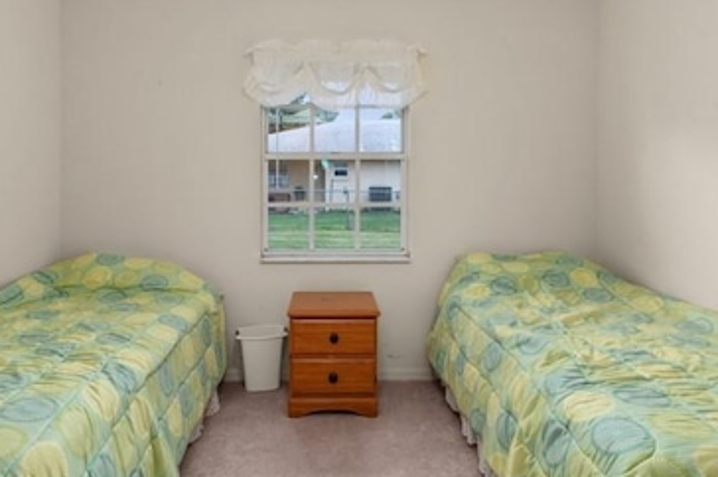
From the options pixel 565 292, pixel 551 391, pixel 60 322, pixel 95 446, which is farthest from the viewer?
pixel 565 292

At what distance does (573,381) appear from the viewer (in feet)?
6.68

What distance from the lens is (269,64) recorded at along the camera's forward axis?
346 cm

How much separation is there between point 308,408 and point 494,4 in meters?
2.61

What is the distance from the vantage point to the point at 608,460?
5.22 feet

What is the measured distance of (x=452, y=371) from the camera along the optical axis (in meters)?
3.16

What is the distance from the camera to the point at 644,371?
2058 mm

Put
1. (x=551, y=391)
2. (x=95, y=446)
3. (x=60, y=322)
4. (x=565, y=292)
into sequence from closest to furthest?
(x=95, y=446)
(x=551, y=391)
(x=60, y=322)
(x=565, y=292)

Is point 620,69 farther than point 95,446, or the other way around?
point 620,69

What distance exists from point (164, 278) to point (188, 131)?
0.91m

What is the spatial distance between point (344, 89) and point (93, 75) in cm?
153

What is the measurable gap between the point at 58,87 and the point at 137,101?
476 mm

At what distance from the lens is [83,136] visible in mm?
3507

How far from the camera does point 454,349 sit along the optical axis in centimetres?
318

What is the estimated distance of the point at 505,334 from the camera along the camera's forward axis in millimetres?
2618

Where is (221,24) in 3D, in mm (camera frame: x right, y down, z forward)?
(-838, -1307, 3458)

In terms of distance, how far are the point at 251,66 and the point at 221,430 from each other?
2049 millimetres

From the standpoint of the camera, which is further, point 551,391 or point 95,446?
point 551,391

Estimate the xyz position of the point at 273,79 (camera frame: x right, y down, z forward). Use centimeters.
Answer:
(-52, -96, 347)

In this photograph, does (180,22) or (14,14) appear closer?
(14,14)

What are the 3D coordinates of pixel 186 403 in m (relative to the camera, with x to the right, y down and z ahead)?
(-0.77, 0.72, 2.68)

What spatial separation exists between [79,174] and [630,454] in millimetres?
3230

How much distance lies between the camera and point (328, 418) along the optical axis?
3.21 m
